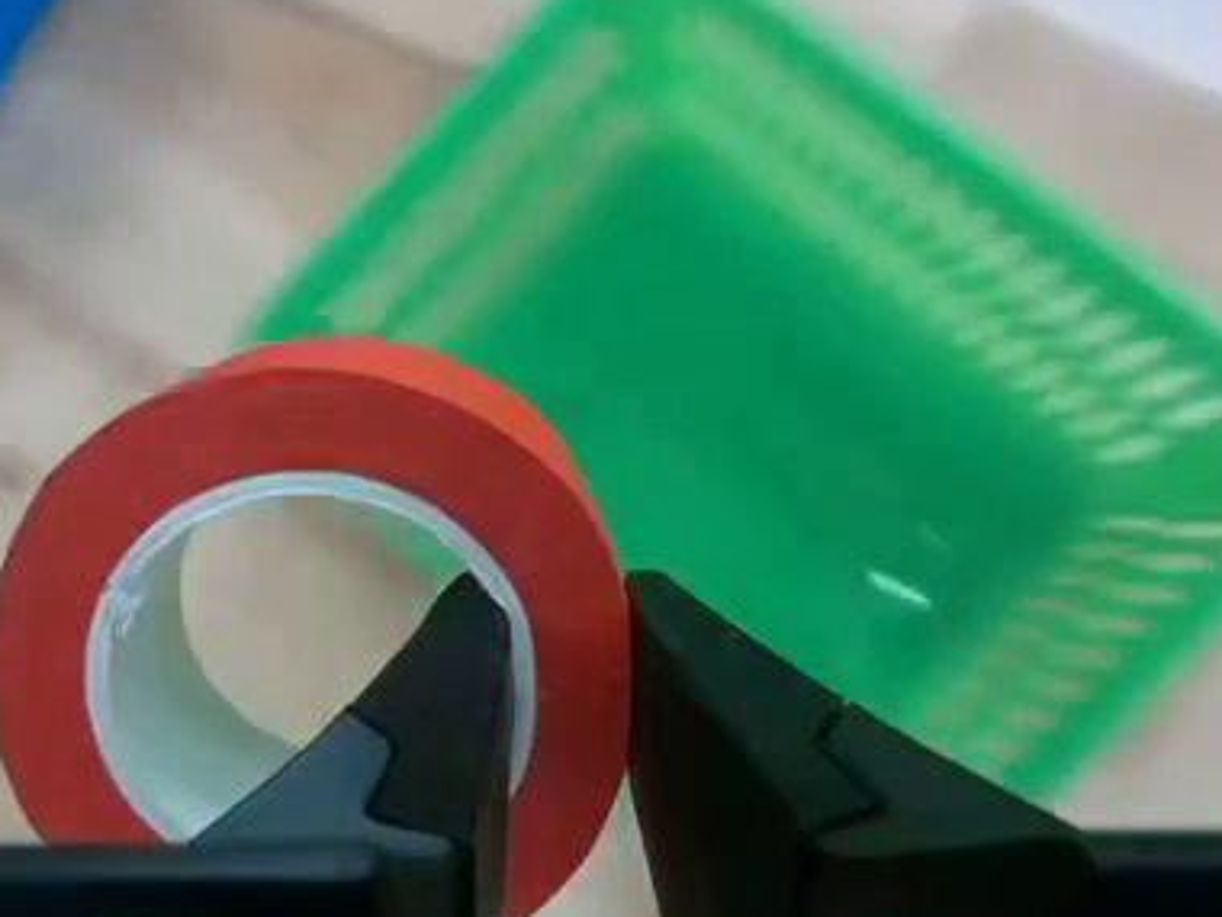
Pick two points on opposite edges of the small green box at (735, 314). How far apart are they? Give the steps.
Physical size ≈ 17.4 cm
Edge pixels: (443, 115), (1206, 636)
Size in the image = √((1206 − 443)² + (636 − 115)²) = 924 px
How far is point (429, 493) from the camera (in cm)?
9.2
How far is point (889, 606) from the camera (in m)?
0.22
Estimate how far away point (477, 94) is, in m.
0.20
